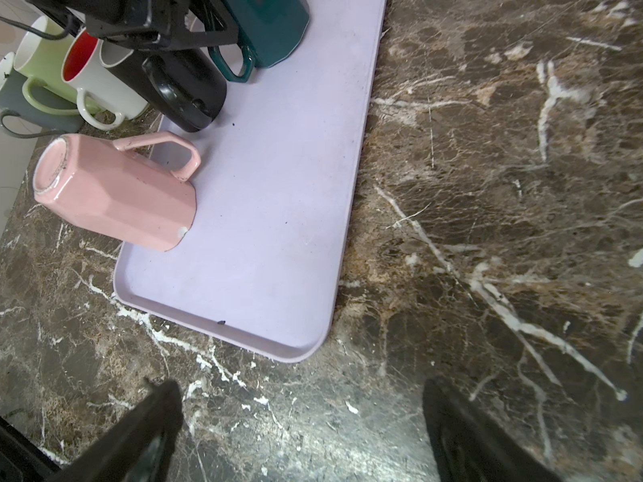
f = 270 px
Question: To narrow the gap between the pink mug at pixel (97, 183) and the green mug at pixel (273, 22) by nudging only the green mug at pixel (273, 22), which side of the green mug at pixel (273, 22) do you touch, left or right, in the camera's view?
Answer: right

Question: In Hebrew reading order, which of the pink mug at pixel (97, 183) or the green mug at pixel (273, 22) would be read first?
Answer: the green mug

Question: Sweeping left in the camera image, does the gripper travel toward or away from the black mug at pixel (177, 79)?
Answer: toward

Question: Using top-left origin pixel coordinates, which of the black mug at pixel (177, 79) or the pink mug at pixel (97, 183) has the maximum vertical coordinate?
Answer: the pink mug

